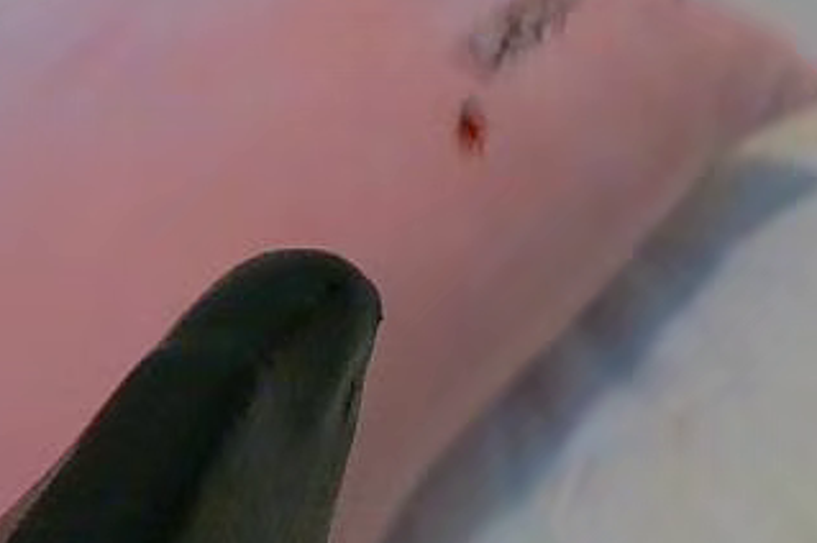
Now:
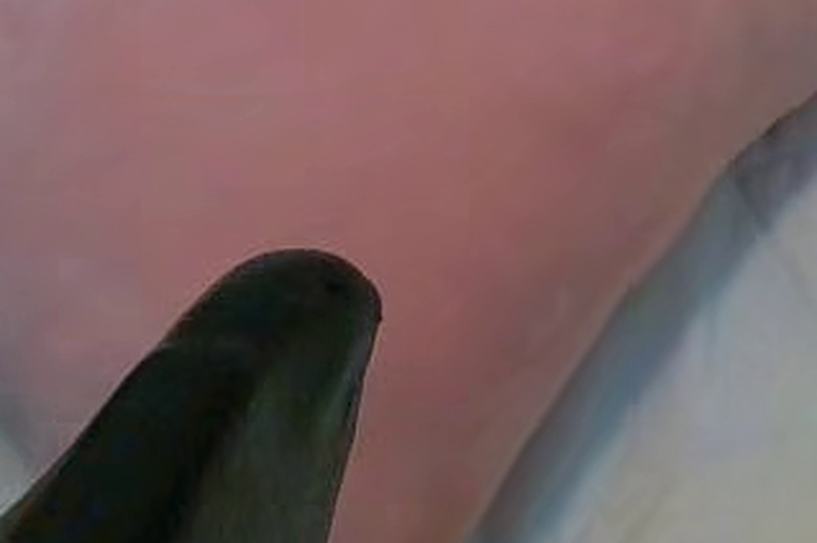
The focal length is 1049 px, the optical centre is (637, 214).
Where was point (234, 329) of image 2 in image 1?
on the gripper
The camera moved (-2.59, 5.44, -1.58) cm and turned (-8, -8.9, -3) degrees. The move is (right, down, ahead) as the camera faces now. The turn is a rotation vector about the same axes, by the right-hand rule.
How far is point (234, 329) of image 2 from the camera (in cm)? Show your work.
Match in image 1: it moves with the camera, so can't triangulate
Estimated depth ≈ 8.2 cm
